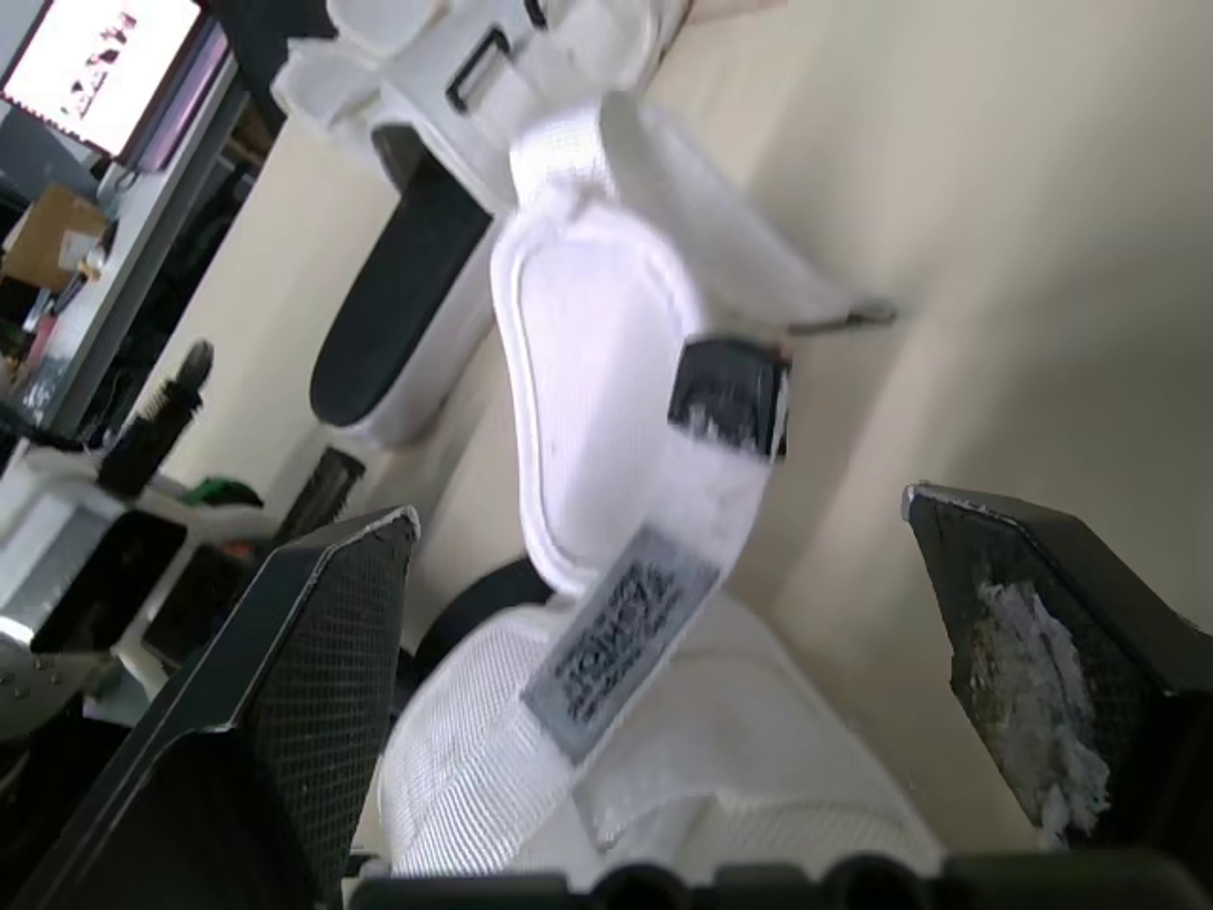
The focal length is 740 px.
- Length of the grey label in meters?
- 0.037 metres
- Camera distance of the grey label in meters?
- 0.115 metres
